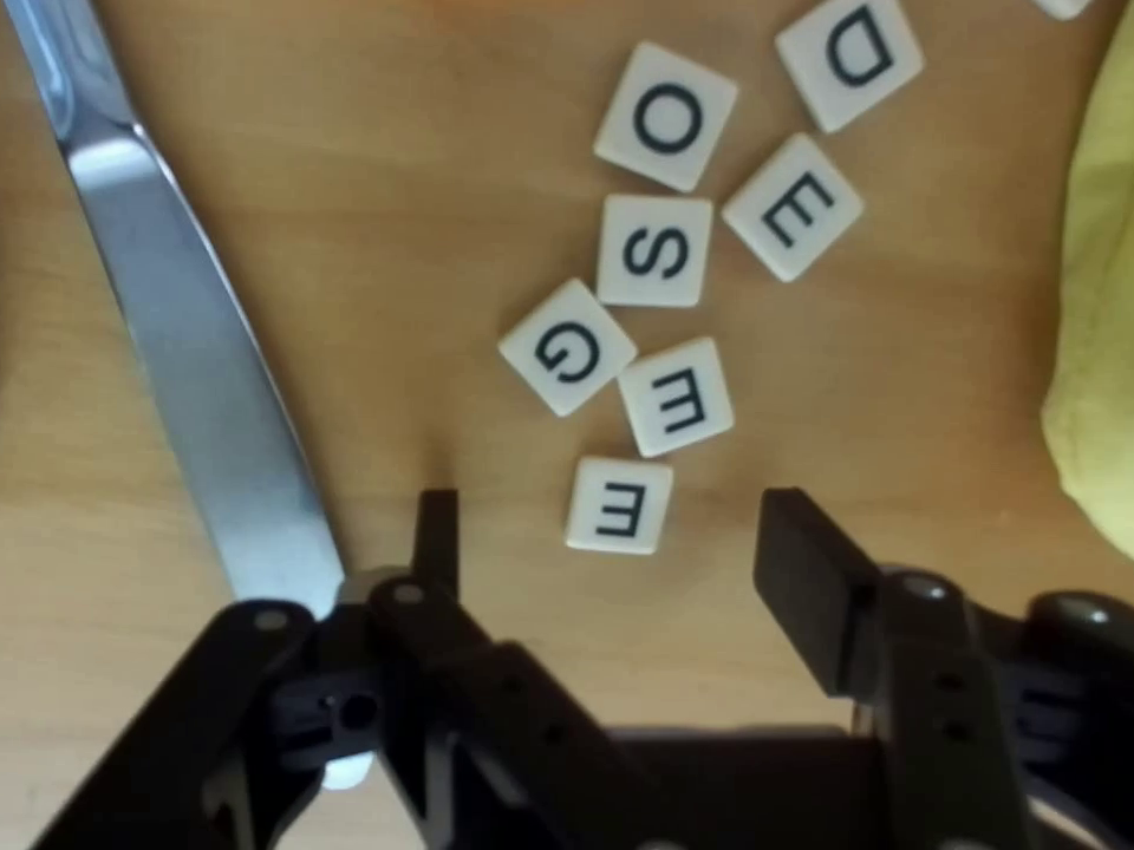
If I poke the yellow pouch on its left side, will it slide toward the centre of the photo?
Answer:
no
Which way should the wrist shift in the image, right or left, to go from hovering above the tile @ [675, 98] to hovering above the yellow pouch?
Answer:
right
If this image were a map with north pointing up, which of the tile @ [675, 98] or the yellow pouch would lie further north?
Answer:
the tile
